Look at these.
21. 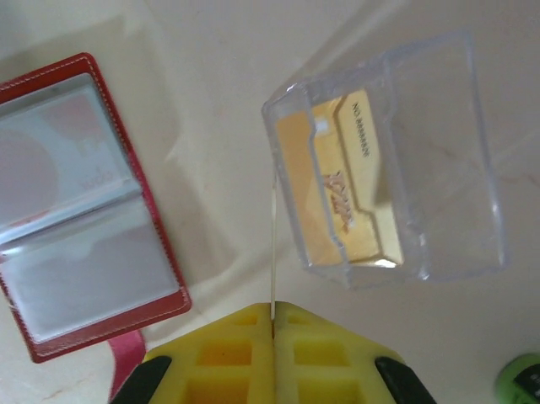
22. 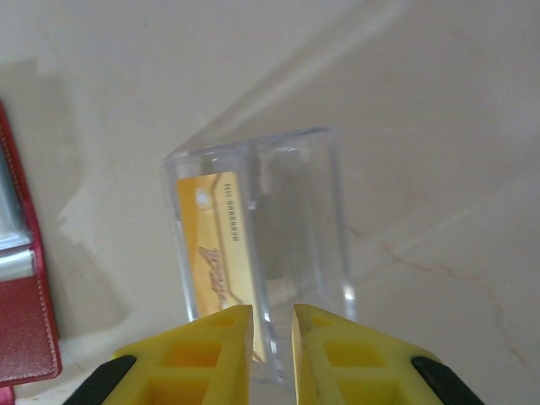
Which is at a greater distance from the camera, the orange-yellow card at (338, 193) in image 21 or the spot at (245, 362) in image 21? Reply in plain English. Probably the orange-yellow card at (338, 193) in image 21.
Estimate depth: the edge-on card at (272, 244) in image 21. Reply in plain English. 20.0 cm from the camera.
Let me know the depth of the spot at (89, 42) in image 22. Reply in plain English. About 17.3 cm from the camera.
